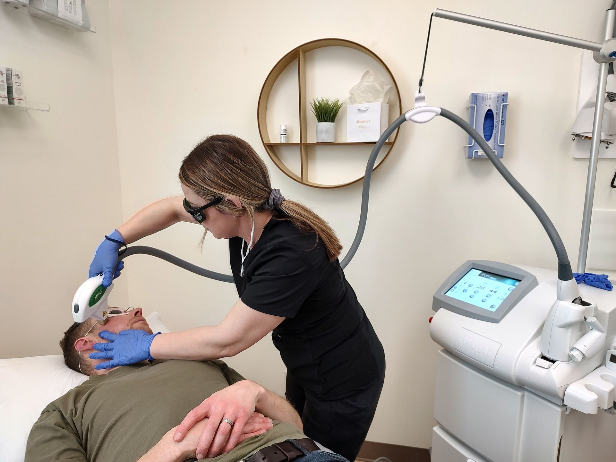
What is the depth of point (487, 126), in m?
1.619
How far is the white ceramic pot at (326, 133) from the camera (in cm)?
177.4
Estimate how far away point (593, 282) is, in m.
1.284
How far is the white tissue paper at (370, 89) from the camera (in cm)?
174.2
